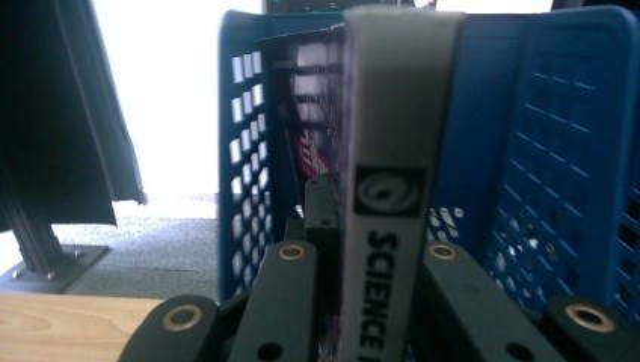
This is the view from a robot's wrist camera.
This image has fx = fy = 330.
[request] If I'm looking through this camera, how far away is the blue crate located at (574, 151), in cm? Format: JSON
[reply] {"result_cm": 15.6}
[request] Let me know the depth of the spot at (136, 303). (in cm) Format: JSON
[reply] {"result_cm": 34.8}
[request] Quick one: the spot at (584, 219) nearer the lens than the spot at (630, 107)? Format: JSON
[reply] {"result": false}
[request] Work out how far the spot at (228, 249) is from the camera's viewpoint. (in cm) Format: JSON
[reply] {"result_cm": 15.8}
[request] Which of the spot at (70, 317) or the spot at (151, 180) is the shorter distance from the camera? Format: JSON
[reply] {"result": "spot at (70, 317)"}
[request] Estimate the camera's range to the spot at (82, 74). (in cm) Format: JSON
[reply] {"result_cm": 144.8}
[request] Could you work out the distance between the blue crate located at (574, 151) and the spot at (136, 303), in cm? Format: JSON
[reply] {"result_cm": 39.9}
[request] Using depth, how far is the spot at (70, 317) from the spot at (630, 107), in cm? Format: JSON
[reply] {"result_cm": 46.0}
